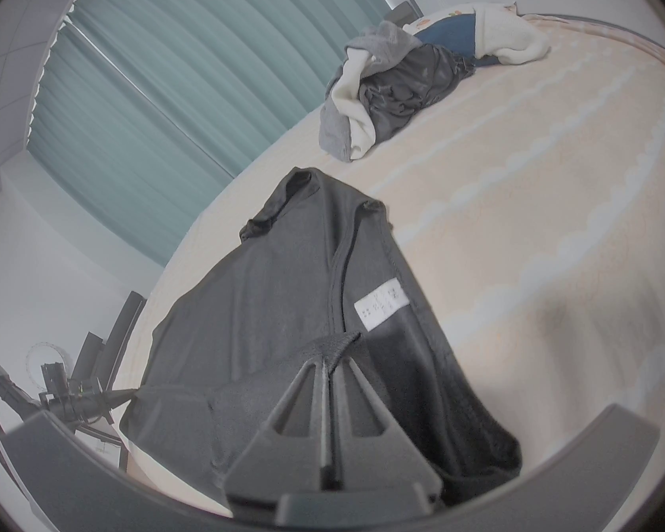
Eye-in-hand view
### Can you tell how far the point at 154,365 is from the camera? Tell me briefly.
Roughly 0.313 metres.

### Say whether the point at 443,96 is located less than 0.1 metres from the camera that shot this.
no

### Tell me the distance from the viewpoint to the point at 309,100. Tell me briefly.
1.156 metres from the camera.

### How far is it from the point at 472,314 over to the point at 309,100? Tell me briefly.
Looks like 1.592 metres.

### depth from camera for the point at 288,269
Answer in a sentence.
The point at 288,269 sits about 0.208 metres away.

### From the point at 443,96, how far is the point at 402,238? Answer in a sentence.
The distance is about 0.262 metres.

